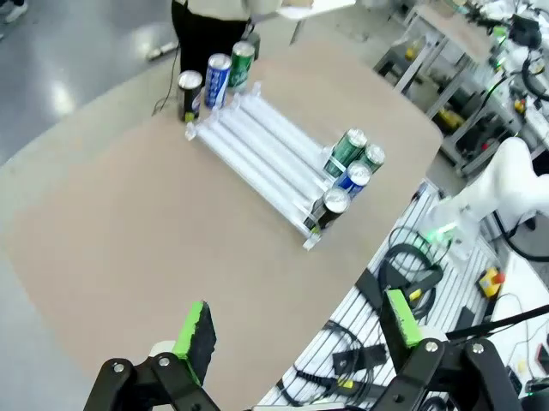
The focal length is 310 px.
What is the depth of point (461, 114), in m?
2.27
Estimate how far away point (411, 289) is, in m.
0.78
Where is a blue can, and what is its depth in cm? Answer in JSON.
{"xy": [353, 180], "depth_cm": 56.9}
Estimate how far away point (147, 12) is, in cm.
223.2
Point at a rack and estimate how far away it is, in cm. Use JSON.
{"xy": [277, 158], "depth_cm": 71.0}
